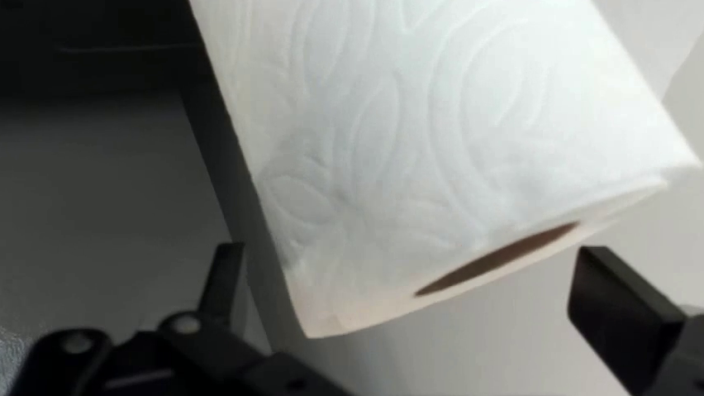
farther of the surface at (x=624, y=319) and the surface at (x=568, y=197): The surface at (x=624, y=319).
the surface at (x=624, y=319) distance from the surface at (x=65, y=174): 19 inches.
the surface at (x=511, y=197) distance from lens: 5 inches.
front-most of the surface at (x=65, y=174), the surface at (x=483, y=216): The surface at (x=483, y=216).
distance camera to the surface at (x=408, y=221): 5 inches.
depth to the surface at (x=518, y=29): 5 inches.
